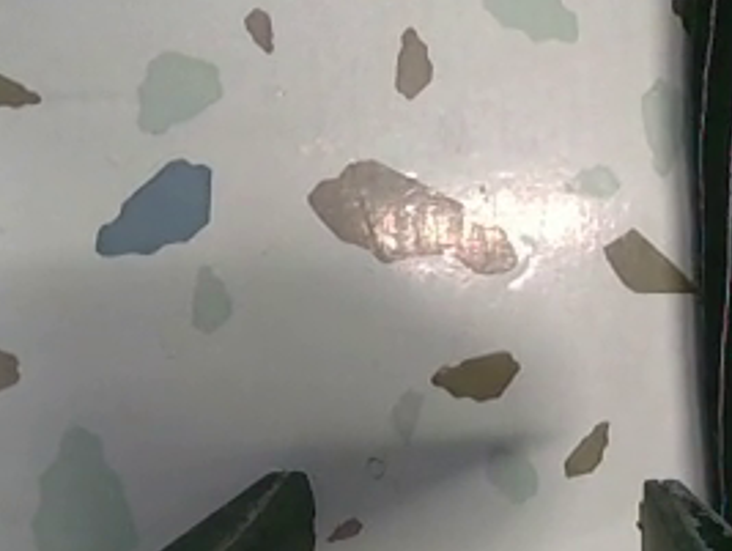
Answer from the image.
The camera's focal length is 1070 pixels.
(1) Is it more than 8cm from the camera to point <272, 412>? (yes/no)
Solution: Yes.
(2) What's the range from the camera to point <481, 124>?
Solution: 14.6cm.
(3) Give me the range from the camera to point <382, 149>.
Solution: 14.3cm.
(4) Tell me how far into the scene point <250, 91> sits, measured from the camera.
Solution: 13.6cm.
